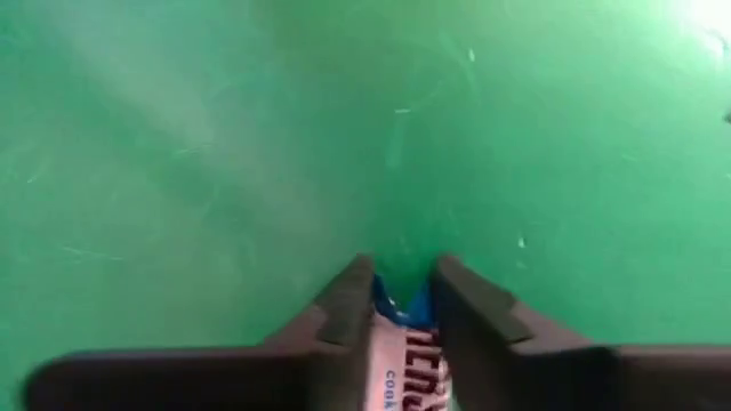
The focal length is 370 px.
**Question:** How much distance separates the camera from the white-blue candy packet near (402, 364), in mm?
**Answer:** Roughly 98 mm from the viewpoint.

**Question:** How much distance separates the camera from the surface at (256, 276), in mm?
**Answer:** Roughly 113 mm from the viewpoint.

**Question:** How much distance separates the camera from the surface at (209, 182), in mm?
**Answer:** Roughly 119 mm from the viewpoint.

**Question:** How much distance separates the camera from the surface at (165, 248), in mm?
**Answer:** Roughly 116 mm from the viewpoint.

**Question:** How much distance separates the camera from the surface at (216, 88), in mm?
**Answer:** Roughly 123 mm from the viewpoint.

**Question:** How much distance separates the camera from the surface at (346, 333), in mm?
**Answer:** Roughly 61 mm from the viewpoint.

